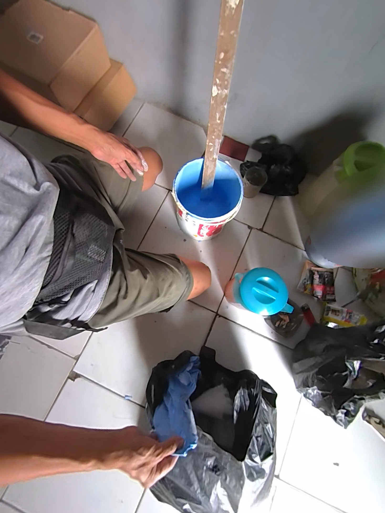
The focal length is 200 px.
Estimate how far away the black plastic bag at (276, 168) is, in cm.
68.7
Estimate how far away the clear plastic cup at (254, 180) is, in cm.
67.7
